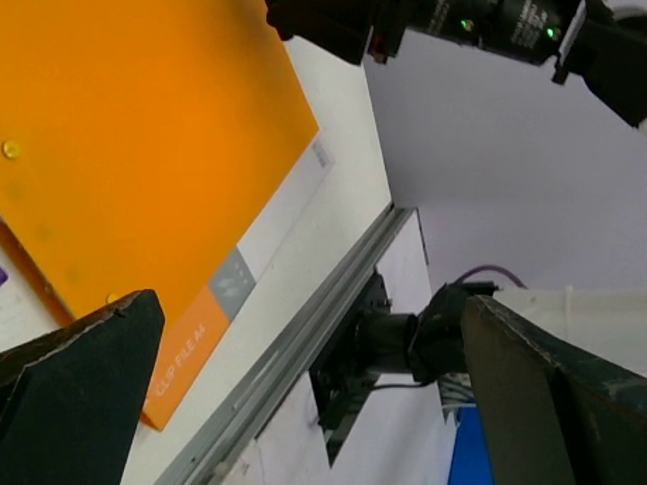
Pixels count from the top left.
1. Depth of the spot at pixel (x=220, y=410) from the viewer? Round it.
Somewhere near 38 centimetres.
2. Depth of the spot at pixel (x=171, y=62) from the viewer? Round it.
Somewhere near 35 centimetres.
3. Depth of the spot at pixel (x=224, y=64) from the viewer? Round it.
Somewhere near 40 centimetres.
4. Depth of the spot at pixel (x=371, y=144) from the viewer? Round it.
Somewhere near 68 centimetres.
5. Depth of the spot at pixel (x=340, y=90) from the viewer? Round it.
Somewhere near 60 centimetres.
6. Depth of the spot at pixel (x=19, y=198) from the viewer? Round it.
Somewhere near 24 centimetres.
